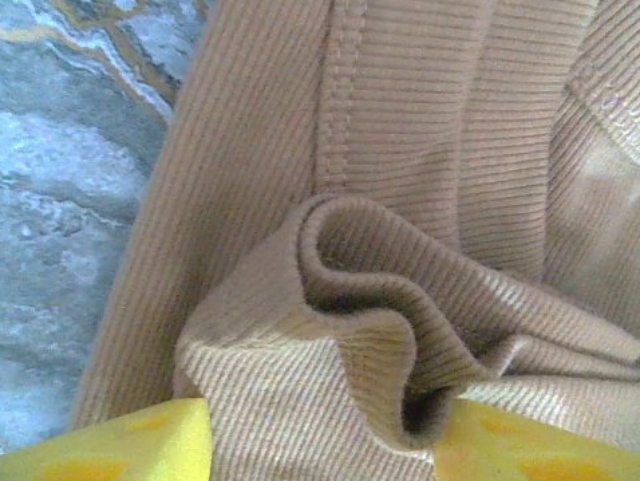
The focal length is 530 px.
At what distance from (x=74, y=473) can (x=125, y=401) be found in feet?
0.079

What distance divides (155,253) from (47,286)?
0.87 inches

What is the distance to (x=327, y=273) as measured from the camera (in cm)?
7.5

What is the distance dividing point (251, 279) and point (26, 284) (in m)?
0.043

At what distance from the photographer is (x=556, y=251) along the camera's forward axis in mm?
111

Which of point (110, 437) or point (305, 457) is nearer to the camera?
point (110, 437)

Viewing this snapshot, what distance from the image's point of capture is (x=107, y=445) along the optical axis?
0.072m

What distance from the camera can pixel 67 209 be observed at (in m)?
0.088

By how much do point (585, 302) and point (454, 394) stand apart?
0.171 feet

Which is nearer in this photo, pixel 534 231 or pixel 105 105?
pixel 105 105

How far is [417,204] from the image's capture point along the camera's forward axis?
0.093 metres

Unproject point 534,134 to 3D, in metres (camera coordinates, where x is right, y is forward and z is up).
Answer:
(0.041, 0.099, 0.020)

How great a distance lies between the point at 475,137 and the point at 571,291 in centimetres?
4.7

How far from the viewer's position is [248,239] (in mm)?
89

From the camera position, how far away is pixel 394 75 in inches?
3.31

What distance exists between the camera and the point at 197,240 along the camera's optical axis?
0.288ft

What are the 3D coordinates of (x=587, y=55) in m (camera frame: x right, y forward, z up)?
(0.049, 0.096, 0.034)

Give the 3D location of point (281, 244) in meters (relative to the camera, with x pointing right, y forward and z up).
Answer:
(-0.005, 0.075, -0.001)

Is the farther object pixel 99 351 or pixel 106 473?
pixel 99 351

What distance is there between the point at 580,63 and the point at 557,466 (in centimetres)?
7.0

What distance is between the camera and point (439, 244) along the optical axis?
0.278 feet
